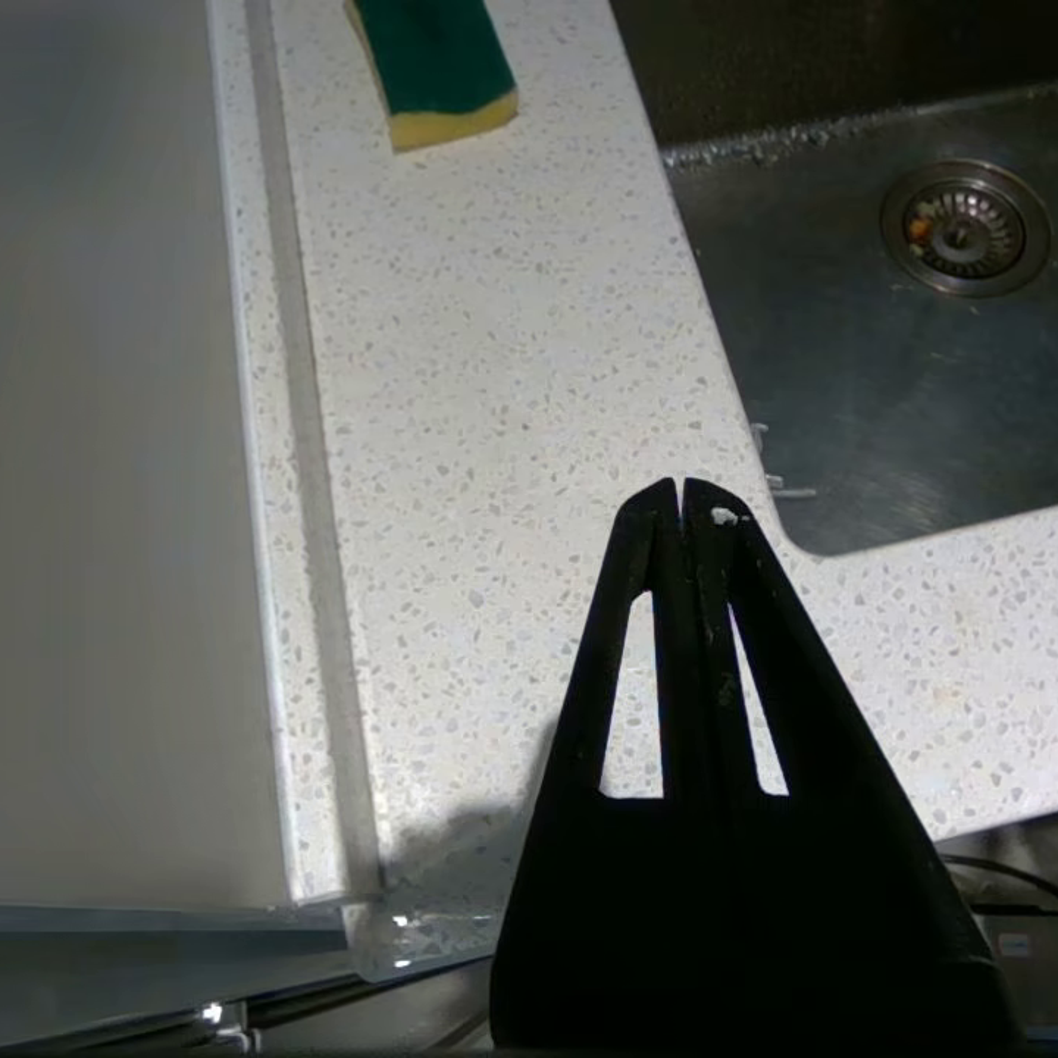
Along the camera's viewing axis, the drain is 655 mm out.
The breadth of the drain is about 114 mm.
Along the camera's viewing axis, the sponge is 383 mm out.
